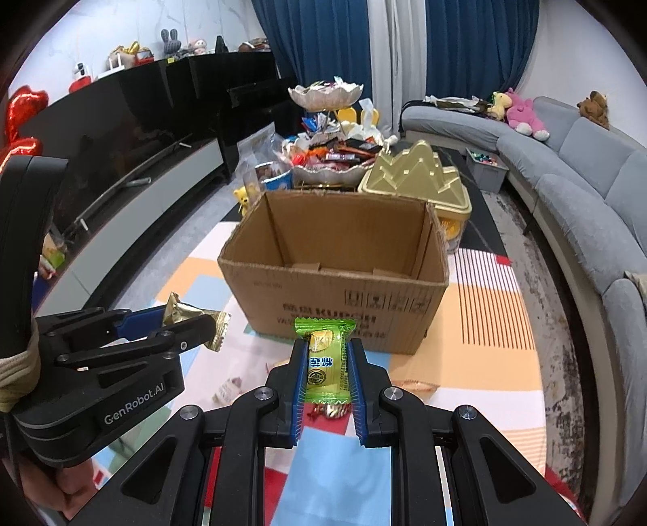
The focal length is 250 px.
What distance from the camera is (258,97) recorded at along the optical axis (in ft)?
5.10

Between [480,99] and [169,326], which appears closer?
[169,326]

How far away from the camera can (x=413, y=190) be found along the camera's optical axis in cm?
38.9

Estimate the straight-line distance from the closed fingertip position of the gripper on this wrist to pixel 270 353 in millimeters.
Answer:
232

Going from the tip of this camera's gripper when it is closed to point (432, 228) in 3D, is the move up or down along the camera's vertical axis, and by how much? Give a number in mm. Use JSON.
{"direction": "up", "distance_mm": 98}

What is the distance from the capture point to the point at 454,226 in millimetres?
397

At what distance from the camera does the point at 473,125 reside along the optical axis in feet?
4.42

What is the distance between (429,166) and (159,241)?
154.4 centimetres

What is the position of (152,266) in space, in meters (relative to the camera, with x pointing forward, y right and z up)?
(1.153, -0.984, 0.069)

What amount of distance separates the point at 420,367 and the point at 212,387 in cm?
28.8

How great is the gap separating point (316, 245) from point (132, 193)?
127.9 centimetres

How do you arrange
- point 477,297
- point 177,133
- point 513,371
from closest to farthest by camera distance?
point 513,371, point 477,297, point 177,133

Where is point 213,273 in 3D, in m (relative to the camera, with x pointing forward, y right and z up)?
(0.459, -0.225, 0.010)

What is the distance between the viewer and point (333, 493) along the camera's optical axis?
0.20 meters

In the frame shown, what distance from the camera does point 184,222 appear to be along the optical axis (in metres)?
1.42

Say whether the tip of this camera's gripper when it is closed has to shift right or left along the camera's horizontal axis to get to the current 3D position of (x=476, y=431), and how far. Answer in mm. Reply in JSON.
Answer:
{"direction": "right", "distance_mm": 41}

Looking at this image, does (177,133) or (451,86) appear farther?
(451,86)

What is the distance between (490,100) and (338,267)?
268.2cm

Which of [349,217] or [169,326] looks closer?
[169,326]

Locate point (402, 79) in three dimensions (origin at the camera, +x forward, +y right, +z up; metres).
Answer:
(1.810, 0.753, 1.974)

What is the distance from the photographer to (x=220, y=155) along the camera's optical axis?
1545mm

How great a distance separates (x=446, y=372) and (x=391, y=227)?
0.707 feet

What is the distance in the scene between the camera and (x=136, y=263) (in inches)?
45.53

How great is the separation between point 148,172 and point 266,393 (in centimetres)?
171.4

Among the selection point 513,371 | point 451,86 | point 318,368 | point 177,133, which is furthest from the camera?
point 451,86

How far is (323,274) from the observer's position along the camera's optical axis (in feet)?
0.72

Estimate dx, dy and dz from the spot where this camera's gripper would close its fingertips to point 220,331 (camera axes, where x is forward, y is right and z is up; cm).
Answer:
(3.1, -7.6, -0.1)
